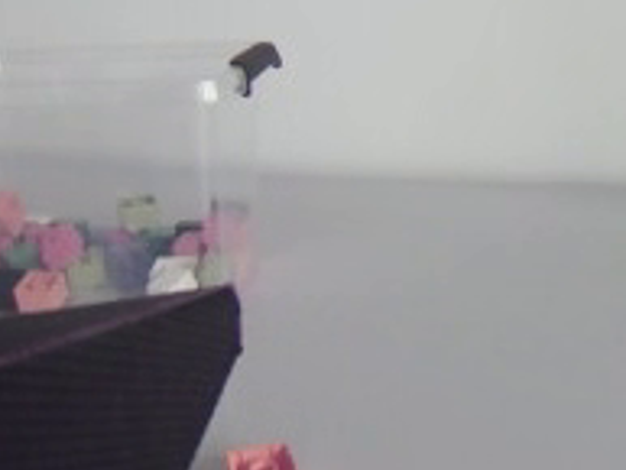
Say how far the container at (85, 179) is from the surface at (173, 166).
The distance is about 6.4 centimetres.

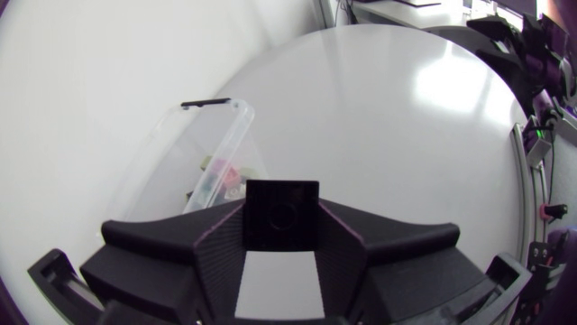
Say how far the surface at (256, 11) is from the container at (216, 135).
The distance is about 67.8 centimetres.

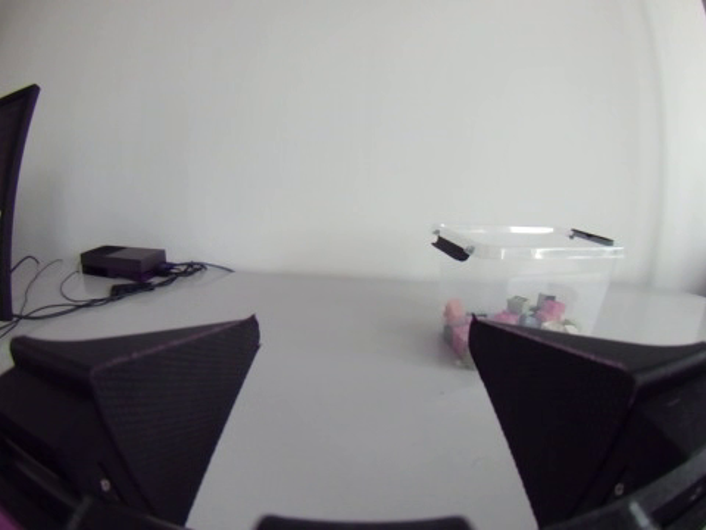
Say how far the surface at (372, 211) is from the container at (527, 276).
The distance is about 46.3 centimetres.

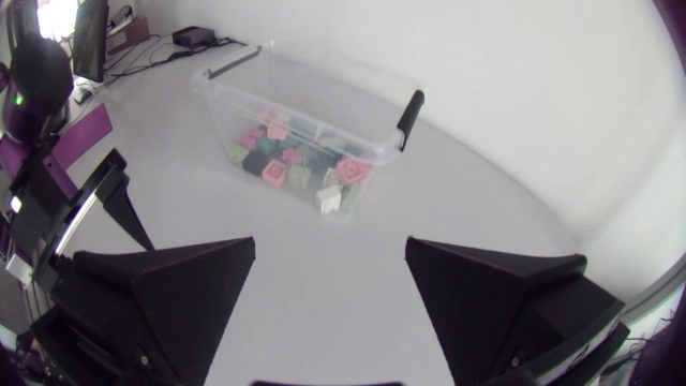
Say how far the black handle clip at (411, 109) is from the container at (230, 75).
The distance is about 27.5 centimetres.

